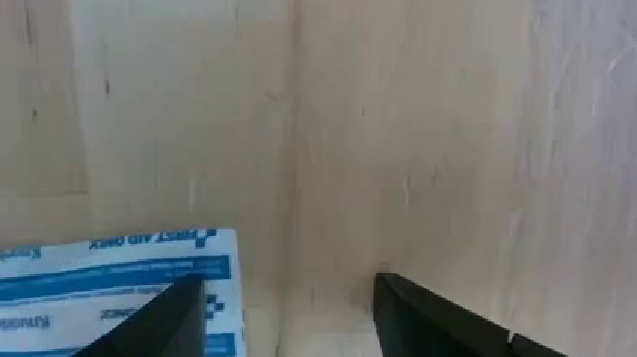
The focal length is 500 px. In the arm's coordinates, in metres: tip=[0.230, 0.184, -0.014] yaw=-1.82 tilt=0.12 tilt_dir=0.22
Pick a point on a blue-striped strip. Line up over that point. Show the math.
Blue-striped strip: pixel (33, 330)
Spot straight below the gripper: (303, 300)
Offset right in the picture ≈ -0.060 m
Offset up in the picture ≈ -0.007 m
Picture right, in the arm's axes = (cos(yaw), sin(yaw)) = (cos(-1.82), sin(-1.82)) = (-0.247, -0.969)
Picture up, in the arm's axes = (-sin(yaw), cos(yaw)) = (0.969, -0.247)
Move = offset right × picture right + offset up × picture up = -0.060 × (-0.247, -0.969) + (-0.007) × (0.969, -0.247) = (0.008, 0.060) m
Goal = tip + move = (0.230, 0.184) + (0.008, 0.060) = (0.238, 0.244) m
Length of the move = √(0.008² + 0.060²) = 0.061 m
Lined up before the move (within 0.02 m)? 0.061 ≥ 0.02, so no
